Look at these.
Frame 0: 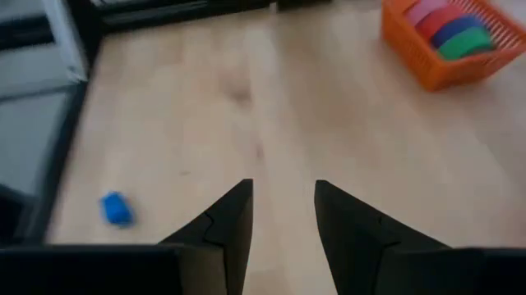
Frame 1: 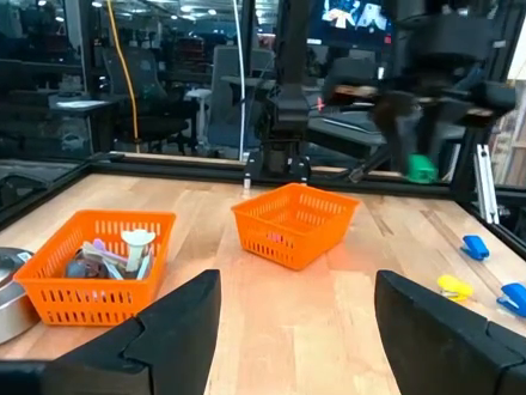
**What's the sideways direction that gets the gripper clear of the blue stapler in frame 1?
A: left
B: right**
A: left

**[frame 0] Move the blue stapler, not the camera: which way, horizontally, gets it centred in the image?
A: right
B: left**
A: right

